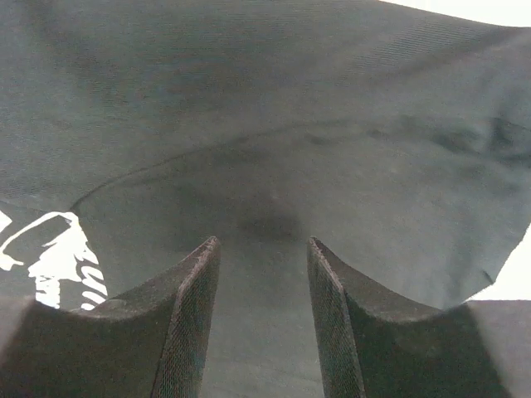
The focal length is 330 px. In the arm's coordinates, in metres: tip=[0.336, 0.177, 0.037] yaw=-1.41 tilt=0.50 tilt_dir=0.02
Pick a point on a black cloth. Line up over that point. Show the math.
Black cloth: at (363, 126)
Where the gripper would land: (260, 224)
Gap right in the picture: about 0.050 m
Gap up in the picture: about 0.050 m
Picture right, in the arm's axes = (cos(yaw), sin(yaw)) = (cos(-1.41), sin(-1.41)) = (0.160, -0.987)
Picture up, in the arm's axes = (-sin(yaw), cos(yaw)) = (0.987, 0.160)
Move = gap right * picture right + gap up * picture up = 0.050 * (0.160, -0.987) + 0.050 * (0.987, 0.160) = (0.057, -0.041) m
New position = tip + move = (0.336, 0.177) + (0.057, -0.041) = (0.393, 0.136) m
Length of the move = sqrt(0.057^2 + (-0.041)^2) = 0.070 m
Lined up already (within 0.02 m)? 0.070 >= 0.02, so no
